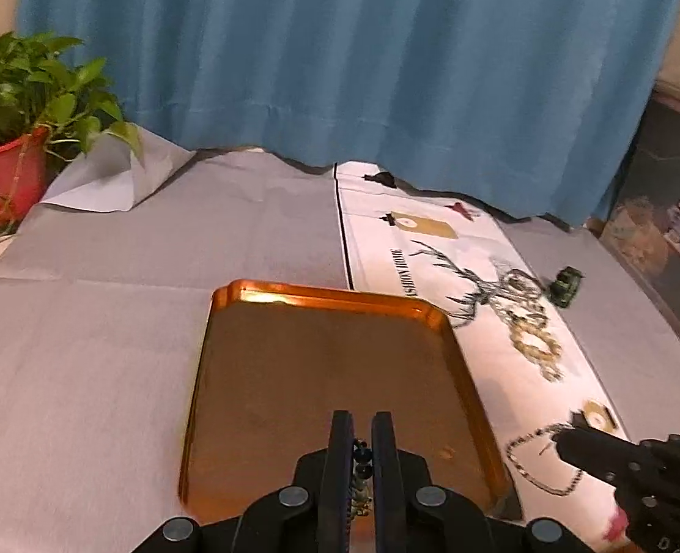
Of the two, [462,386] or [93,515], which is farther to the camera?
[462,386]

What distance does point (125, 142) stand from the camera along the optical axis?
47.8cm

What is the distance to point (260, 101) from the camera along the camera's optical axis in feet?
2.10

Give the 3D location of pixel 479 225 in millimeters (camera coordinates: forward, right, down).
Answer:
(679, 263, -102)

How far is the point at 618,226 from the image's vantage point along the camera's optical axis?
2.448 ft

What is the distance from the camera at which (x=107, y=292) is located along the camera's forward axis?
1.188 feet

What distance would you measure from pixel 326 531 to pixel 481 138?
711 millimetres

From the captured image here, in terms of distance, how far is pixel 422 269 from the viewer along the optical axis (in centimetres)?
50.7

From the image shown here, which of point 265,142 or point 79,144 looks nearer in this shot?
point 79,144

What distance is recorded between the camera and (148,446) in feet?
0.80

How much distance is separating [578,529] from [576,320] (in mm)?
347

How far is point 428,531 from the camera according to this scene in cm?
6.0

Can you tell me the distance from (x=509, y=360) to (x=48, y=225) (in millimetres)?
665

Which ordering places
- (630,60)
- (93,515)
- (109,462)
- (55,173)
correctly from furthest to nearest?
(630,60) > (55,173) > (109,462) > (93,515)

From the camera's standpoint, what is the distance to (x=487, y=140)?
64.1cm

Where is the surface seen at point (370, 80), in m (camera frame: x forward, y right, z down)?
(0.624, 0.051, -0.362)

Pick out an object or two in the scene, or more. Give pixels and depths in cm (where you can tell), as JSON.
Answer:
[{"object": "dark necklace", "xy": [543, 460]}, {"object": "white printed cloth", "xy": [427, 252], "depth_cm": 54.8}, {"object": "tabletop", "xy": [60, 338], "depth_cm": 30.0}, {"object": "blue curtain", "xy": [336, 32], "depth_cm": 53.2}]

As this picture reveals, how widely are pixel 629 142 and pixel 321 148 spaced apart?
0.66m
